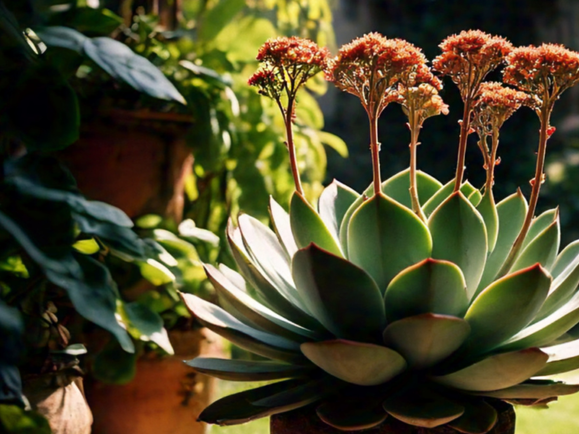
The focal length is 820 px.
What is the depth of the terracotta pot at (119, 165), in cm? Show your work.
Edges: (61, 158), (193, 158)
Actual size ≈ 30.8 cm
Apparent size = 193 − 61 = 132 px
Distance from the camera = focal length × actual size / apparent size = 820 × 30.8 / 132 = 191.3 cm
